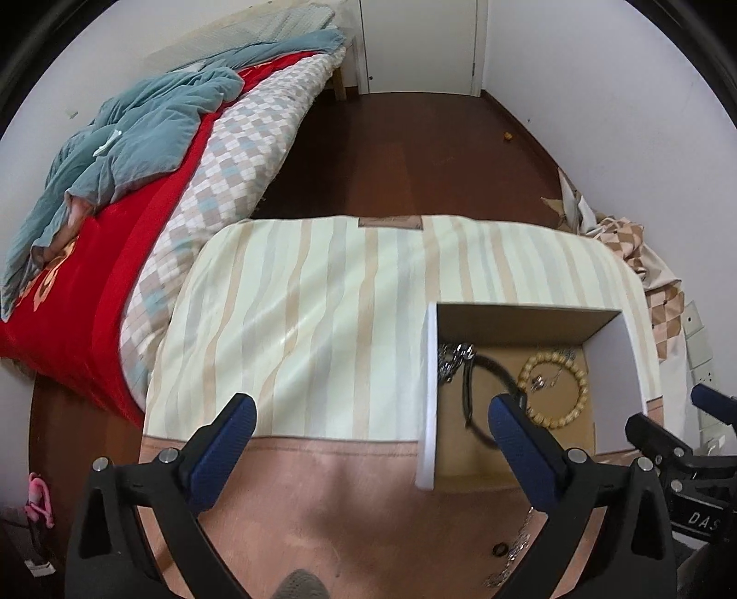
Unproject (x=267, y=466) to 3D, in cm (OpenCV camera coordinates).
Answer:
(-8.5, 12.7, 19.8)

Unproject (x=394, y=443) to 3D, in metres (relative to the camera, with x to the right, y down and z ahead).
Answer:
(0.020, 0.105, 0.209)

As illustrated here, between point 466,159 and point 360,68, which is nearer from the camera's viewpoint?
point 466,159

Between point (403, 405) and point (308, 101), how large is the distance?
0.934 metres

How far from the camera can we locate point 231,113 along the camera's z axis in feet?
1.664

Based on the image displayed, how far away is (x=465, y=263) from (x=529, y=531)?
0.272 metres

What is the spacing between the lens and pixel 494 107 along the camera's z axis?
1484 millimetres

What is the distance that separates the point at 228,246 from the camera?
314 mm

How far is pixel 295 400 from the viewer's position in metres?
0.219

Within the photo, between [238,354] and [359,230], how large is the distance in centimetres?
18.6

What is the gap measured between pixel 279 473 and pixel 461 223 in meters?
0.321

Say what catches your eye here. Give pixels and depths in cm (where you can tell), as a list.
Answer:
- red blanket (91,286)
- box (429,392): 15.9 cm
- watch strap (479,369): 23.0 cm

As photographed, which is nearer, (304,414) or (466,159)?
(304,414)

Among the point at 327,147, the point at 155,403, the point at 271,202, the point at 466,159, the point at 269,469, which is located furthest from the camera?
the point at 327,147

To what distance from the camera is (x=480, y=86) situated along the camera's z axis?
1.548 meters

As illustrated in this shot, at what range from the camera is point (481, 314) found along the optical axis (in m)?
0.196

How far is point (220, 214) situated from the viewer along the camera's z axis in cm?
37.0

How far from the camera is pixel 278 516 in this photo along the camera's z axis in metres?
0.180
